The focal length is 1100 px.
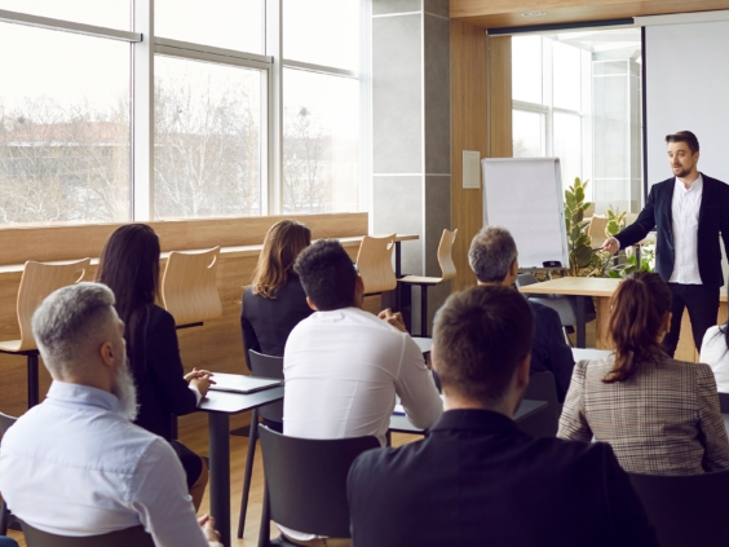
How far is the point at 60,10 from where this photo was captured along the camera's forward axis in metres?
6.45

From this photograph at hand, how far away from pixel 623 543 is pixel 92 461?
0.90 meters

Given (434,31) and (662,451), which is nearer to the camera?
(662,451)

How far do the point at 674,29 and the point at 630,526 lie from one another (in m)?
7.23

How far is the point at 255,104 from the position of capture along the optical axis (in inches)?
314

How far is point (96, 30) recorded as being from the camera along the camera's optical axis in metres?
6.63

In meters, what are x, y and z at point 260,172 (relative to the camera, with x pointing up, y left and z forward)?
(0.73, 0.75, 8.06)

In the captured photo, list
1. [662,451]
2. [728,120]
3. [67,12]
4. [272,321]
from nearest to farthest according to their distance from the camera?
[662,451] < [272,321] < [67,12] < [728,120]

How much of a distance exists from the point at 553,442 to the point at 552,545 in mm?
139

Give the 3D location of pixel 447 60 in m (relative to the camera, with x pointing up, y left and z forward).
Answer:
(1.71, -0.67, 8.85)

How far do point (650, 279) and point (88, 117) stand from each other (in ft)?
15.4

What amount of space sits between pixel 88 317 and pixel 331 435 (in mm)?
971

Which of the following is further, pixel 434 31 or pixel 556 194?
pixel 434 31

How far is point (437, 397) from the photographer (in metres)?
2.95

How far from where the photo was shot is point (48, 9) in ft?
20.9

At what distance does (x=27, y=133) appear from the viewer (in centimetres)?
622

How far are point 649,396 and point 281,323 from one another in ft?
6.53

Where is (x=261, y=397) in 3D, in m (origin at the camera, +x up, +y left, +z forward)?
(-0.37, 0.31, 3.33)

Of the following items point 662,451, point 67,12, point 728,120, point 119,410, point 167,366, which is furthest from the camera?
point 728,120

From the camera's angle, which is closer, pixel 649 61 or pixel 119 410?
pixel 119 410

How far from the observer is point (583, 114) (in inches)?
416

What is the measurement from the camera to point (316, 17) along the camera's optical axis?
8.49 meters

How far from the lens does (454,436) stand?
61.6 inches
